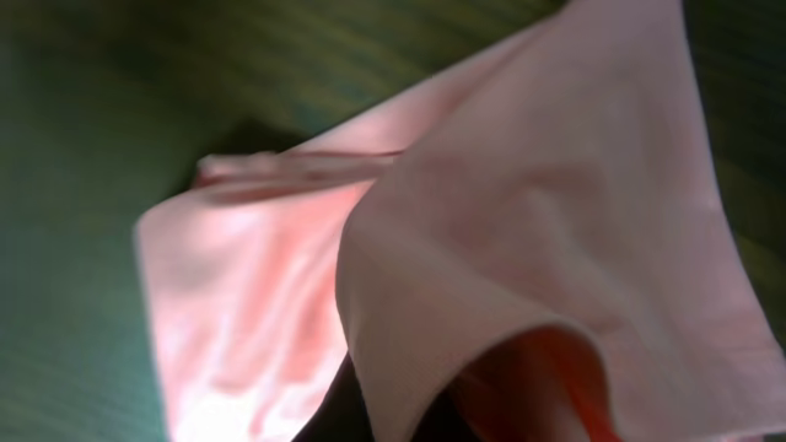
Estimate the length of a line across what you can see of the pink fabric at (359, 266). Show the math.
Physical span ≈ 26.5 cm
Edge pixels: (149, 301), (721, 208)
Apparent span = √((721 − 149)² + (301 − 208)²) = 580 px
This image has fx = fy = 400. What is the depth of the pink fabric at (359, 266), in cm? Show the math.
Distance from the camera = focal length × physical span / apparent span = 400 × 26.5 / 580 = 18.3 cm
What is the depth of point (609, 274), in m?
0.183
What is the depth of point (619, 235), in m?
0.181
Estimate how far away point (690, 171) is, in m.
0.175
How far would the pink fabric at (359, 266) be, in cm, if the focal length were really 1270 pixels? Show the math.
Distance from the camera = focal length × physical span / apparent span = 1270 × 26.5 / 580 = 58.0 cm
